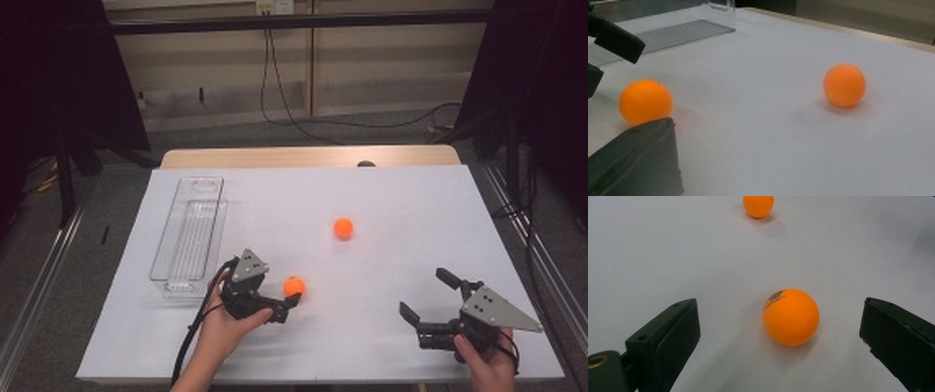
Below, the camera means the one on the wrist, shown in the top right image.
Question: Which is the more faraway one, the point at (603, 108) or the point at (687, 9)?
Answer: That would be the point at (687, 9).

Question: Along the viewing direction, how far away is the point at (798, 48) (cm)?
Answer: 45.0 centimeters from the camera.

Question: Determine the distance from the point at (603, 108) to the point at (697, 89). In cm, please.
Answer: Approximately 8.7 centimeters.

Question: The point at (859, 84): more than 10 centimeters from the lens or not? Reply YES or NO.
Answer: YES

